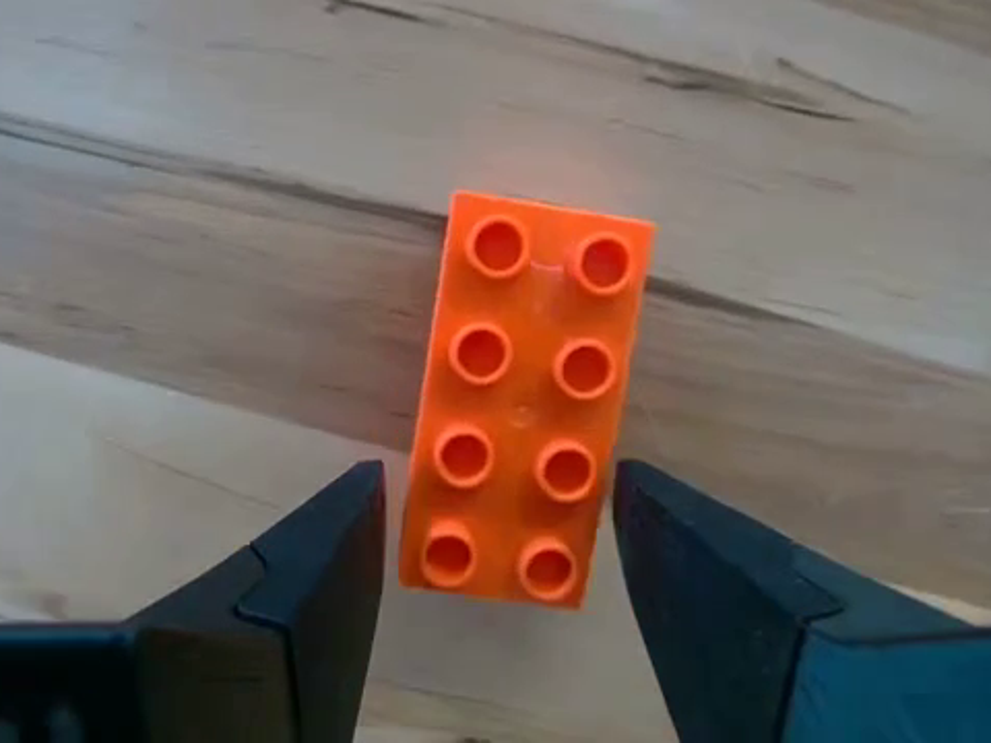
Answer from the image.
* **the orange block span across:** 3.1 cm
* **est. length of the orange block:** 6.1 cm
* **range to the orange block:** 10.2 cm
